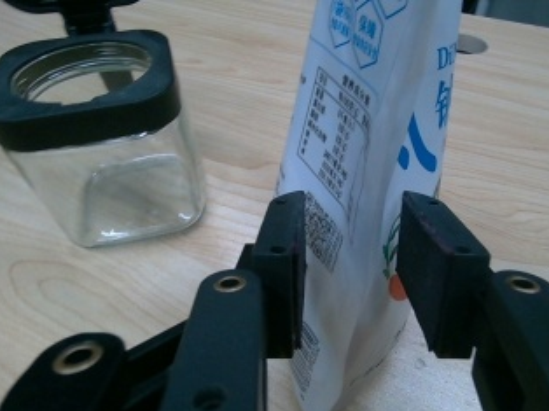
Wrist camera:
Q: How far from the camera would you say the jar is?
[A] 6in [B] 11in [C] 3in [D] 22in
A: [A]
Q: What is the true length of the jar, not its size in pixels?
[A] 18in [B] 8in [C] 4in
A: [C]
